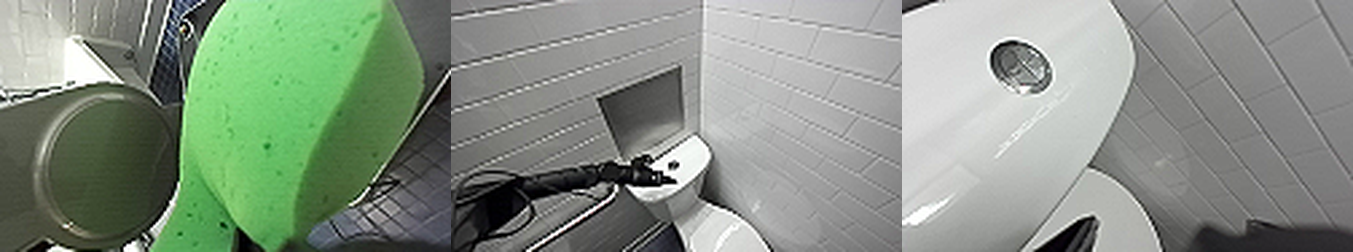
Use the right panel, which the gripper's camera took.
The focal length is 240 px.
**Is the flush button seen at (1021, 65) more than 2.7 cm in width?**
yes

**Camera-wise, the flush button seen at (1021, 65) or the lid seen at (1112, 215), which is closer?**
the flush button

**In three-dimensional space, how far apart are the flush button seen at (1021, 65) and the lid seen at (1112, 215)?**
0.544 m

